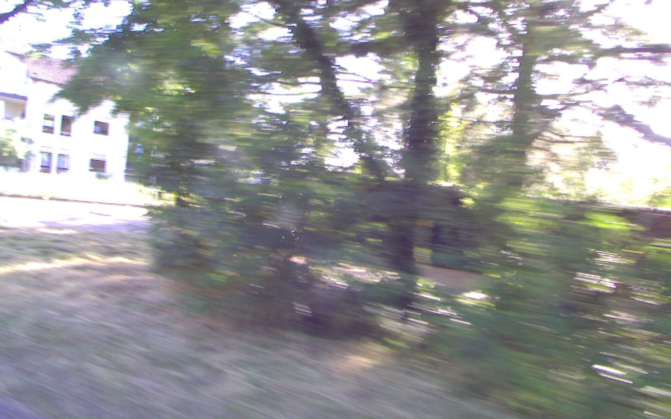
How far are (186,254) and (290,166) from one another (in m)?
1.27

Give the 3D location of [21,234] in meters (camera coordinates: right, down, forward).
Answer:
(-5.76, 0.44, 9.06)

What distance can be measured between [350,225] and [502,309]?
214 centimetres

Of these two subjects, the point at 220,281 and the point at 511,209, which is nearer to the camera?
the point at 511,209

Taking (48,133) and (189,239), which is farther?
(48,133)

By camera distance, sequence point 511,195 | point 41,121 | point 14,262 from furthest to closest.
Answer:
point 41,121
point 14,262
point 511,195

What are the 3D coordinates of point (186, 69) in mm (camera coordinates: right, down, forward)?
(-1357, -1232, 4515)

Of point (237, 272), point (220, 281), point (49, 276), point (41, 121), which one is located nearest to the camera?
point (237, 272)

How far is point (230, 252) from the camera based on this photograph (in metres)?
3.97

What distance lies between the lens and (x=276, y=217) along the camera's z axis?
14.9 feet

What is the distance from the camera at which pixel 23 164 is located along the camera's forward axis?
31.5 meters

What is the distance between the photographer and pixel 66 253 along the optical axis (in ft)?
25.5

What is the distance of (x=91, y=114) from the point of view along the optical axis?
6205mm

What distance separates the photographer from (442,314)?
18.4 feet

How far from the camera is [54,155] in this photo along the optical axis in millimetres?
35974

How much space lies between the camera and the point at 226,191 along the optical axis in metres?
4.33

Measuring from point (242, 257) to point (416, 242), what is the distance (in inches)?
96.8

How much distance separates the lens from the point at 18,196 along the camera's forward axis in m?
20.6

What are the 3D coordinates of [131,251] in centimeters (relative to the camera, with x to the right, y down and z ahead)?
(-372, 73, 897)

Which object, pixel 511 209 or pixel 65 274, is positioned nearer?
pixel 511 209

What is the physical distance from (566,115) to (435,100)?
1030 mm

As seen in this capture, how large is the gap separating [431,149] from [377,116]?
5.92 meters

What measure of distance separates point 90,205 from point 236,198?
67.9ft
